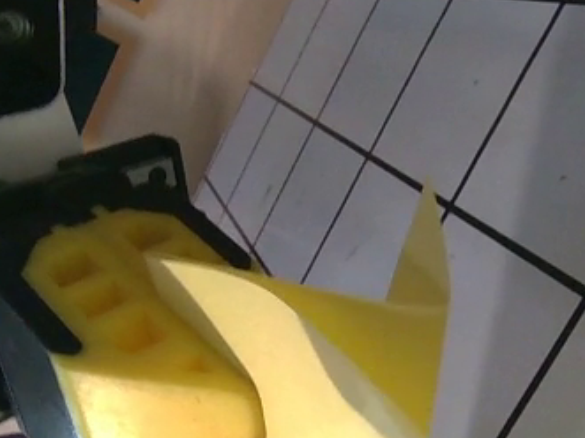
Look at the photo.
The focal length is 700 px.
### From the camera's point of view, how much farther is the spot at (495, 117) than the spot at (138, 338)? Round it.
Roughly 16 centimetres

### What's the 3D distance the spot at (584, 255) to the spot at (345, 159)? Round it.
Roughly 22 centimetres

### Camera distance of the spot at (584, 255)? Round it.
Roughly 23 centimetres

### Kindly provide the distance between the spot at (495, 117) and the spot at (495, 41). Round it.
Roughly 5 centimetres

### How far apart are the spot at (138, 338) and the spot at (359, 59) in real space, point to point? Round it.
Roughly 36 centimetres

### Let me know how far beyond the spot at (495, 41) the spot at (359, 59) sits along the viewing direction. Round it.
Roughly 14 centimetres

